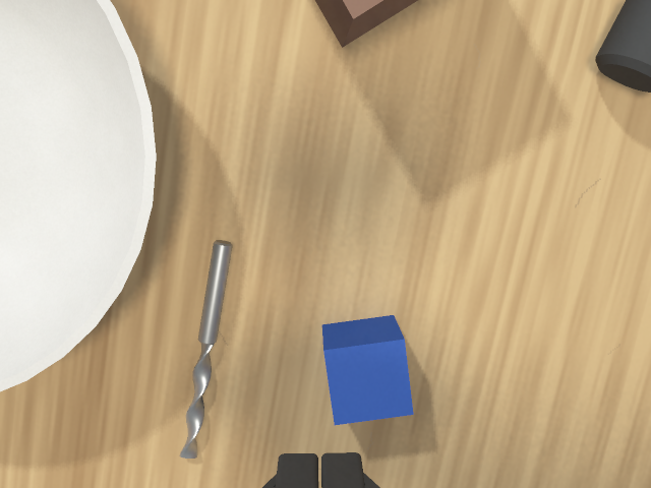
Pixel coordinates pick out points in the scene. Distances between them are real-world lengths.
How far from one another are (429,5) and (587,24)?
0.174 feet

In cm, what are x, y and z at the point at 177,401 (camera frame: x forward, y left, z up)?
(22.7, 5.4, -5.8)

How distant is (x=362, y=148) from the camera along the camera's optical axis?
0.212m

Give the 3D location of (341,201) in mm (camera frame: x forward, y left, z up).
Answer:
(215, -6, 15)

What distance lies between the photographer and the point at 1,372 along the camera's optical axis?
7.27 inches

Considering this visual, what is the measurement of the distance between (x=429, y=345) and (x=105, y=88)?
5.50 inches

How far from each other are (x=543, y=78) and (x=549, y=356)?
0.325 feet

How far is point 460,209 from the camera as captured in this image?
0.710 ft

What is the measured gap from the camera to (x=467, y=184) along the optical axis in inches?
8.46

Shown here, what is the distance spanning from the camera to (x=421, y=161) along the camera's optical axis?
0.213 m

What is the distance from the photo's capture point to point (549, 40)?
207mm

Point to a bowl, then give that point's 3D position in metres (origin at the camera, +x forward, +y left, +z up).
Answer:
(8, 188), at (0.207, 0.107, 0.019)

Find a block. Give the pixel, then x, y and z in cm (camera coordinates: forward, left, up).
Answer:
(366, 370), at (19.9, -1.3, -4.1)

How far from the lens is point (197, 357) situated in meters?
0.224

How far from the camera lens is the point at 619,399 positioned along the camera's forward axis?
23.1 cm
